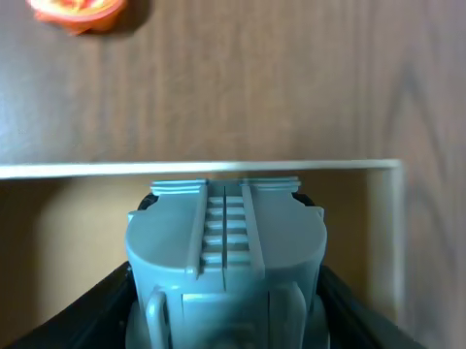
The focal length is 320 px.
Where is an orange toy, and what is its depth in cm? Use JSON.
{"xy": [82, 15], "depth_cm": 14.3}
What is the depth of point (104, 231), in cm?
17.2
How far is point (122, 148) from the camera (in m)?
0.174
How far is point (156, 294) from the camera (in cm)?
6.7
